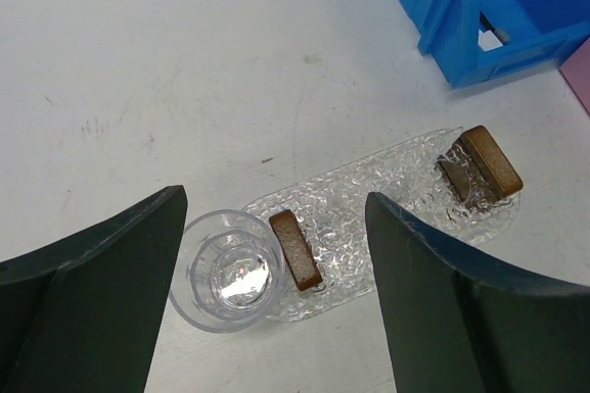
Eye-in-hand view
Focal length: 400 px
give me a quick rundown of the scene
A pale, slightly scuffed tabletop has a clear round cup and a crinkly transparent sheet with brown blocks at its ends. Part of a blue plastic bin is at the top right, with a bit of something pink at the right edge. Dark gripper fingers come in from the bottom.
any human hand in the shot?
No, no hand visible.
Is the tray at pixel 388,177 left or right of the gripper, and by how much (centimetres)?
right: 10.1
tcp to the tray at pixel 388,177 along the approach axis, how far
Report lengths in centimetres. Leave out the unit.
15.0
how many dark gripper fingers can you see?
There are two dark gripper fingers in view.
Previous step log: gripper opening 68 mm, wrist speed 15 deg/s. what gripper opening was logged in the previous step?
68 mm
